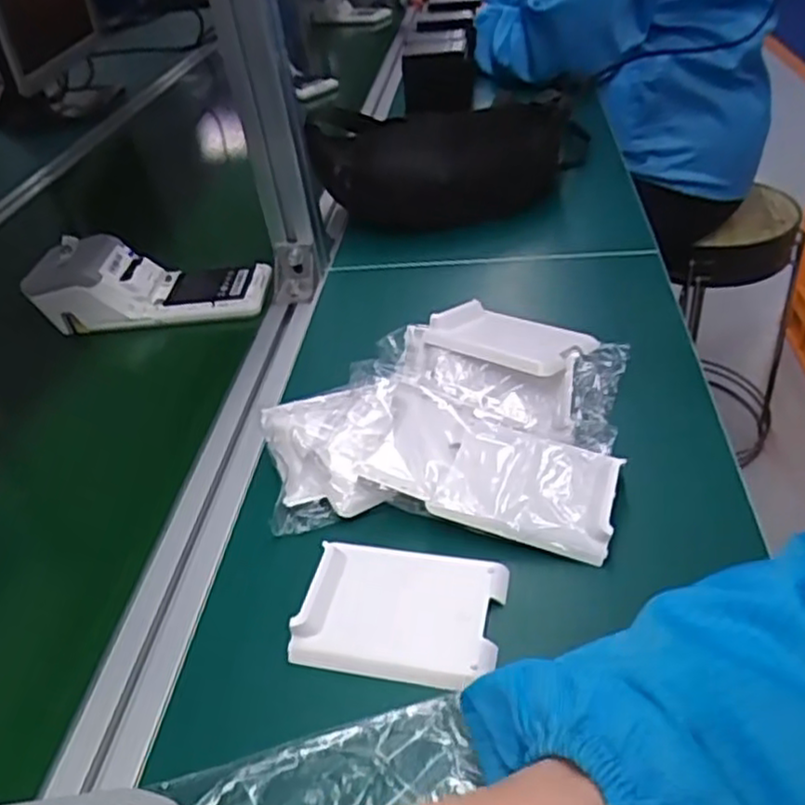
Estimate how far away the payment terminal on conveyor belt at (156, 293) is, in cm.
63.9
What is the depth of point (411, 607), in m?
0.358
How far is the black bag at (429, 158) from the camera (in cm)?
75.9
